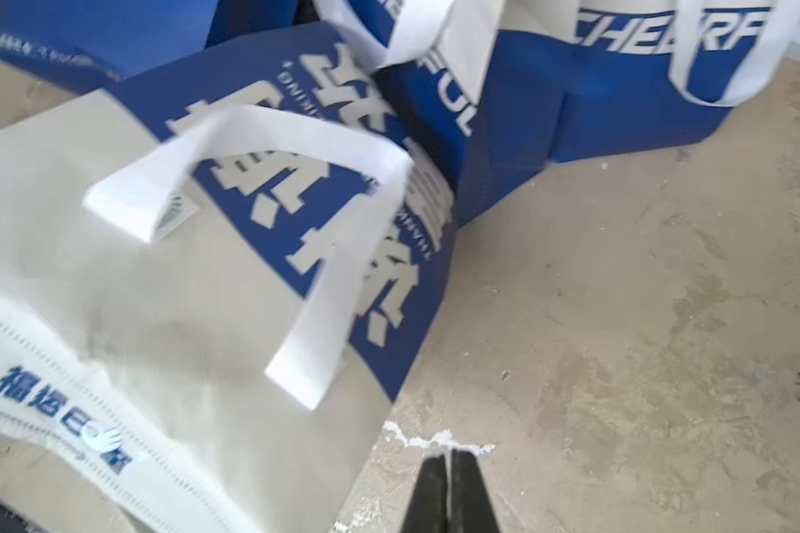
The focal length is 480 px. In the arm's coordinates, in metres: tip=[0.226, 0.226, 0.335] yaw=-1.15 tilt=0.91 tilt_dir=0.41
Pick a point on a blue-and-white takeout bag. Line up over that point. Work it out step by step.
Blue-and-white takeout bag: pixel (54, 297)
Going straight down, the gripper lands at: (435, 460)
Gap right in the image ≈ -0.130 m
Gap up in the image ≈ 0.047 m
Image right, in the arm's axes = (cos(yaw), sin(yaw)) = (cos(-1.15), sin(-1.15)) = (0.408, -0.913)
Image up, in the arm's axes = (-sin(yaw), cos(yaw)) = (0.913, 0.408)
Move = gap right × image right + gap up × image up = -0.130 × (0.408, -0.913) + 0.047 × (0.913, 0.408) = (-0.010, 0.138) m
New position = tip + move = (0.226, 0.226) + (-0.010, 0.138) = (0.216, 0.364) m
Length of the move = √((-0.010)² + 0.138²) = 0.138 m
Lined up before the move (within 0.02 m)? 0.138 ≥ 0.02, so no
